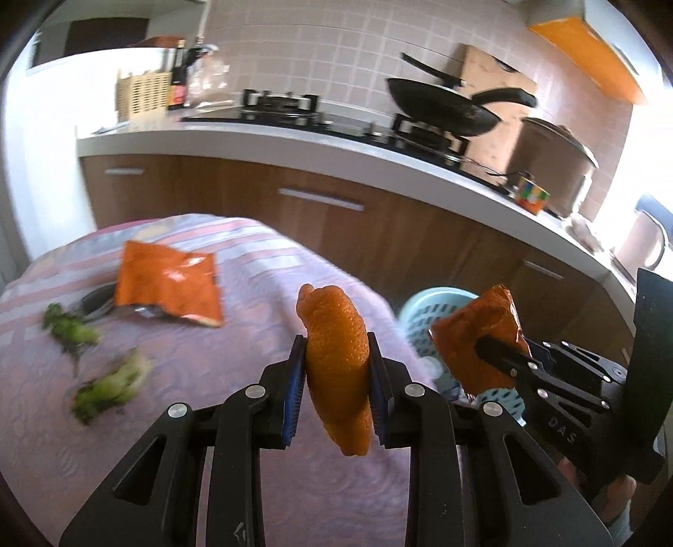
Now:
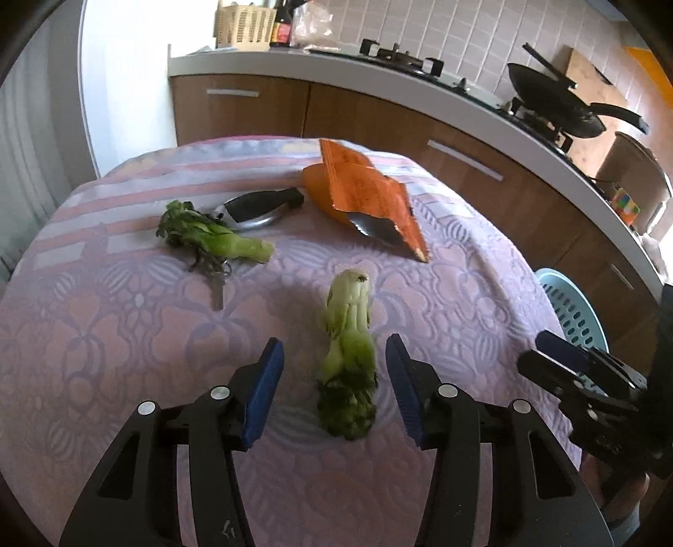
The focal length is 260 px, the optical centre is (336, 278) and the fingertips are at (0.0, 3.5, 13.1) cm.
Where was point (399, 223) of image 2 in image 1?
[176, 302]
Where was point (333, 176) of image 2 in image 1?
[124, 275]
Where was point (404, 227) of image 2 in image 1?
[182, 305]
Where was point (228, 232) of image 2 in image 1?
[77, 325]
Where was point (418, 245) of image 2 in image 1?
[213, 312]
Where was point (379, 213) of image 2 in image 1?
[150, 301]
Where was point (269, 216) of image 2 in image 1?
[103, 308]
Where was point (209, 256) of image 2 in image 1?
[68, 342]
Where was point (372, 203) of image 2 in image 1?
[145, 294]
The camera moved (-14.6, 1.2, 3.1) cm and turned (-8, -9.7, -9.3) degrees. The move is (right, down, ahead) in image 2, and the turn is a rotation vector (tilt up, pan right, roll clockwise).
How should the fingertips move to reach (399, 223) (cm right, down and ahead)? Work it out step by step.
Same point in image 1: (176, 302)
Lens distortion: too large to triangulate
Estimated depth ≈ 17.6 cm
Right of the camera ≈ 4.4 cm
Down from the camera ≈ -3.9 cm
From the fingertips = (right, down, depth) - fingertips = (4.4, -3.9, 17.6) - (0.0, 3.5, 13.1) = (4.4, -7.4, 4.5) cm
Would the fingertips close on that exact spot? no
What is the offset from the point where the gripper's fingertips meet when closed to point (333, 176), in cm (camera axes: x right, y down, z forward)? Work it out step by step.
Same point in image 1: (124, 275)
Lens distortion: too large to triangulate
Estimated depth ≈ 16.2 cm
Right of the camera ≈ -0.2 cm
Down from the camera ≈ -6.7 cm
From the fingertips = (right, down, depth) - fingertips = (-0.2, -6.7, 16.2) - (0.0, 3.5, 13.1) = (-0.2, -10.2, 3.1) cm
Would the fingertips close on that exact spot? no
